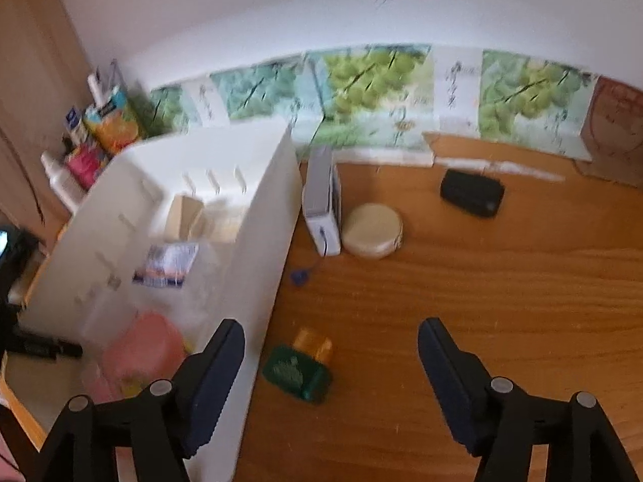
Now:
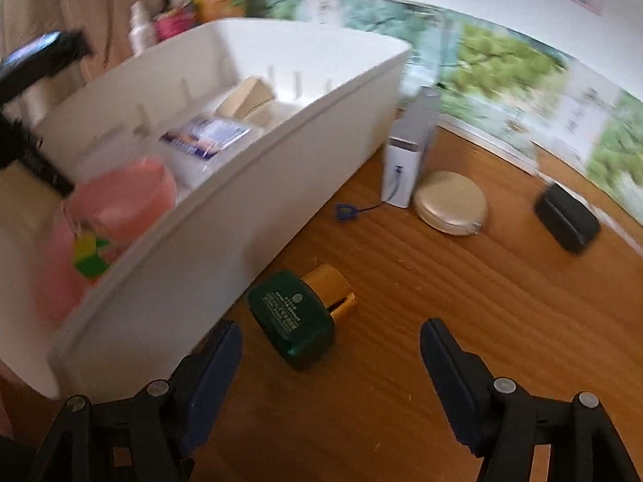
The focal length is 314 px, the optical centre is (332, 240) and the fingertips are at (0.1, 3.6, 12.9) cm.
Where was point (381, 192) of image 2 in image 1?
[317, 249]
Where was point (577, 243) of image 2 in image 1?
[487, 210]
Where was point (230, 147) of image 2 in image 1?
[193, 270]
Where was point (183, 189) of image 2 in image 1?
[177, 318]
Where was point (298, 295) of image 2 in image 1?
[293, 357]
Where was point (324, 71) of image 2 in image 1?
[231, 162]
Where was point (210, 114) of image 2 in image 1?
[159, 241]
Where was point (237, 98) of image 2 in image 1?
[174, 220]
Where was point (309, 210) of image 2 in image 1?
[273, 287]
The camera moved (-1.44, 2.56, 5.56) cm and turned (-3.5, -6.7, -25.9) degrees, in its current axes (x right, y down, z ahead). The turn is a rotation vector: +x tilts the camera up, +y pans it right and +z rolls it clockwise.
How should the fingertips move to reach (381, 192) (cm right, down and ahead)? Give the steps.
In image 1: (317, 249)
Lens distortion: small
Corrected for the turn = (317, 249) rotated by (3.5, 6.7, 25.9) degrees = (354, 231)
Disparity in y = 231 - 192 = 39 px
Pixels from centre = 231 - 240 = -9 px
Depth = (focal length × move down - pixels from centre × move ahead) / disparity = (314 × 2.56 - (-9) × 5.56) / 39 = (803.84 - (-50.04)) / 39 = 853.88 / 39 = 21.9 cm
Right of the camera = (x - centre x) × depth / focal length = (381 - 332) × 21.9 / 314 = 3.4 cm
Down from the camera = (y - centre y) × depth / focal length = (192 - 240) × 21.9 / 314 = -3.3 cm
From the fingertips = (right, down, depth) - fingertips = (3.4, -3.3, 21.9) - (0.1, 3.6, 12.9) = (3.3, -6.9, 9.0) cm
Would the fingertips close on that exact spot? no
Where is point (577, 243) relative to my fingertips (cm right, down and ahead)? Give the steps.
In image 1: (487, 210)
Lens distortion: too large to triangulate
Estimated depth ≈ 17.9 cm
Right of the camera ≈ 18.1 cm
Down from the camera ≈ 0.2 cm
From the fingertips = (right, down, depth) - fingertips = (18.1, 0.2, 17.9) - (0.1, 3.6, 12.9) = (18.0, -3.4, 5.0) cm
Would the fingertips close on that exact spot? no
